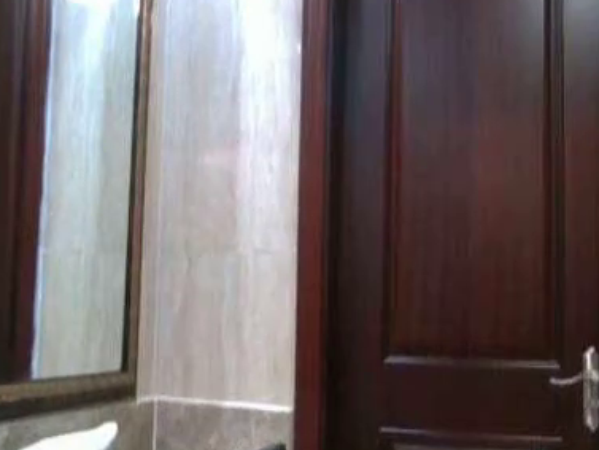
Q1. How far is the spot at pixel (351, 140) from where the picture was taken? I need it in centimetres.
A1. That's 134.0 centimetres.

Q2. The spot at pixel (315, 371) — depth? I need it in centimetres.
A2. Roughly 118.6 centimetres.

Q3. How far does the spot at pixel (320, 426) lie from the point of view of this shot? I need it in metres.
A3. Estimated at 1.171 metres.

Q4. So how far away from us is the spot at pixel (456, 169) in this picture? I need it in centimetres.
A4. Looks like 124.7 centimetres.

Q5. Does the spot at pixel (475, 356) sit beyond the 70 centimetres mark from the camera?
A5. Yes.

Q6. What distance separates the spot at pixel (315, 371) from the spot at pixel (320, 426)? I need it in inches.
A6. About 3.8 inches.

